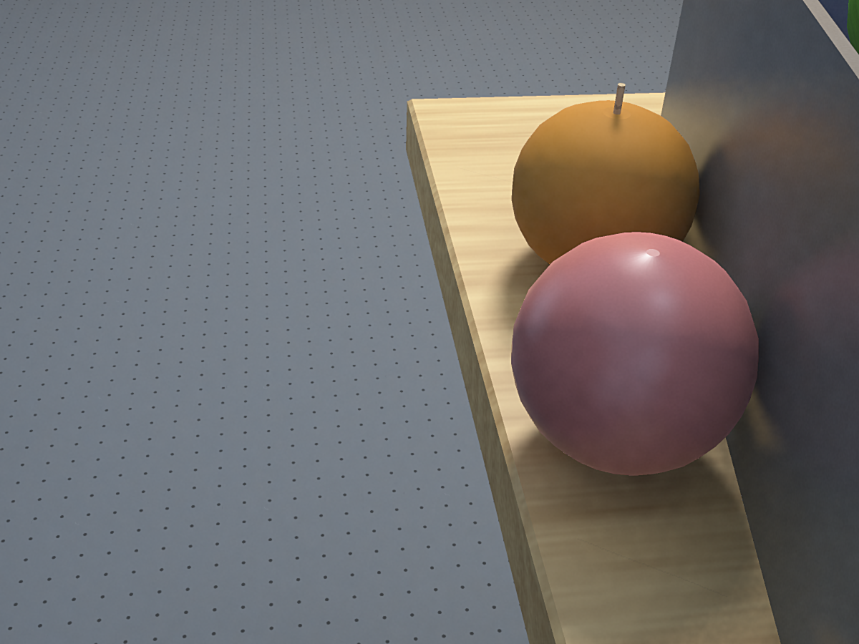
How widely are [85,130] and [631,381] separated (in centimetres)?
185.7

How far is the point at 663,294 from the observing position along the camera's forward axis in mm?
244

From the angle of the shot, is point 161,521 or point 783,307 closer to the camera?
point 783,307

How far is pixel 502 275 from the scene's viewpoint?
0.360 meters

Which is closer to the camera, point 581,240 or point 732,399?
point 732,399

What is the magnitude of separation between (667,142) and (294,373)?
1.083 meters

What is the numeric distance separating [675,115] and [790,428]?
0.606 ft

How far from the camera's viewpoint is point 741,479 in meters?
0.279

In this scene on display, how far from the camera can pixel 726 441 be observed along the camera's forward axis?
0.970 ft

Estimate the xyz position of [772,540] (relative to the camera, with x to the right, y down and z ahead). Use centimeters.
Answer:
(8.7, 5.5, 25.0)

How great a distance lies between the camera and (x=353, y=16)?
2.435 metres

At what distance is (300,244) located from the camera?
162.6cm

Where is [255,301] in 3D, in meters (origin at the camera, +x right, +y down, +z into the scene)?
(-0.264, -0.031, 1.497)

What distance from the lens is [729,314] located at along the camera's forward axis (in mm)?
249

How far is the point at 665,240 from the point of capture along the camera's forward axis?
10.26 inches

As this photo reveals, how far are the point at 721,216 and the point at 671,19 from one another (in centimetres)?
236.0
